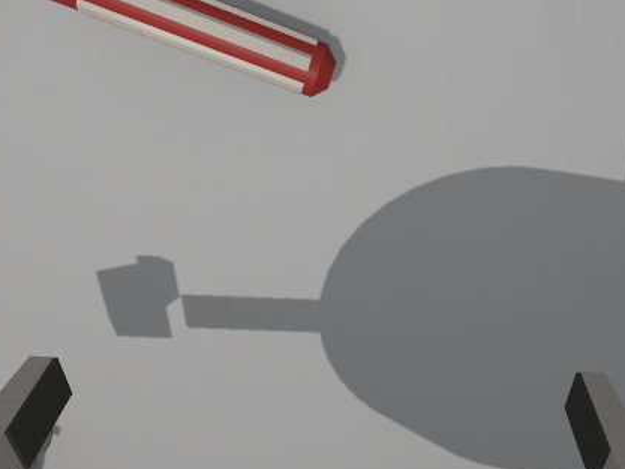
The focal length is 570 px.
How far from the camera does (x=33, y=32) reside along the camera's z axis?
0.439 ft

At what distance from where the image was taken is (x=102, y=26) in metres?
0.131

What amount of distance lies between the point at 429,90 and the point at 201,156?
0.189 feet

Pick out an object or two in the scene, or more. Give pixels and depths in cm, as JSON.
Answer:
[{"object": "screwdriver", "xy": [155, 6], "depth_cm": 11.6}]

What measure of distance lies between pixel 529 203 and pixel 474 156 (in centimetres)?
2.0

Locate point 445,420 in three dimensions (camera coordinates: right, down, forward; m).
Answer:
(0.044, 0.062, 0.181)

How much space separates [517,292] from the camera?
0.153 metres

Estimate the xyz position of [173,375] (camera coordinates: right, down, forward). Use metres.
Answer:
(-0.044, 0.045, 0.184)

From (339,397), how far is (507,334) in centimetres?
5.8

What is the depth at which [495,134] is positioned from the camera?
13.2 centimetres

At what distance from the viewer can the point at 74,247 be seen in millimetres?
163

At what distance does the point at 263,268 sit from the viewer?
0.159 metres

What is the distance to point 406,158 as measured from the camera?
0.137m

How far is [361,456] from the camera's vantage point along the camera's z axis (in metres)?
0.194
